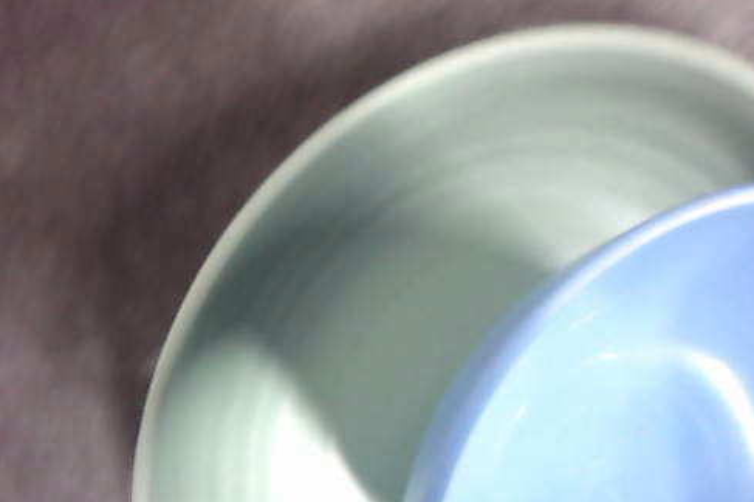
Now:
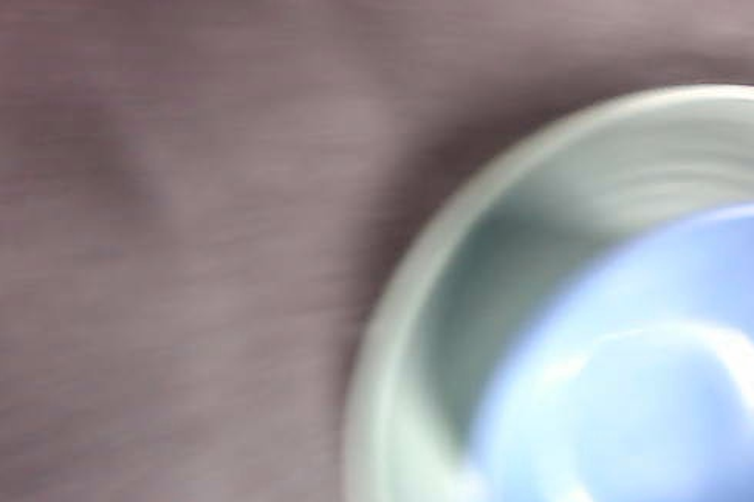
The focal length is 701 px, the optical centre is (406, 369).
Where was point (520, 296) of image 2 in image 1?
[355, 305]
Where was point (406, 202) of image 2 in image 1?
[198, 190]
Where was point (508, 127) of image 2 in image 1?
[324, 94]
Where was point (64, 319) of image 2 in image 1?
out of view
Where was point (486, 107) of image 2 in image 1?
[294, 68]
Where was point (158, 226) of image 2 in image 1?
out of view
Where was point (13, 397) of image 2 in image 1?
out of view
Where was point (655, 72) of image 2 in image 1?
[499, 26]
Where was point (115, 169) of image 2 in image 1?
out of view
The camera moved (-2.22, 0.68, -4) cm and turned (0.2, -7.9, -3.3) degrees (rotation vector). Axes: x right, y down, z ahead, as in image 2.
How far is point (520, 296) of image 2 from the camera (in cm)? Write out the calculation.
In image 1: (355, 305)
Lens distortion: small
Without the rotation = (355, 305) rotated by (-0.2, 7.9, 3.3) degrees = (455, 307)
Disparity in x = 455 − 520 = -65 px
Pixels from centre = 455 − 406 = 49 px
Depth = (focal length × move right − pixels from centre × move ahead) ÷ disparity = (701 × (-2.22) − 49 × (-4)) ÷ (-65) = (-1556.22 − (-196)) ÷ (-65) = -1360.22 ÷ (-65) = 20.9 cm
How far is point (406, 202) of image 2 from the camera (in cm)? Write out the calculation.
In image 1: (198, 190)
Lens distortion: small
Without the rotation = (198, 190) rotated by (-0.2, 7.9, 3.3) degrees = (310, 189)
Disparity in x = 310 − 406 = -96 px
Pixels from centre = 310 − 406 = -96 px
Depth = (focal length × move right − pixels from centre × move ahead) ÷ disparity = (701 × (-2.22) − (-96) × (-4)) ÷ (-96) = (-1556.22 − 384) ÷ (-96) = -1940.22 ÷ (-96) = 20.2 cm
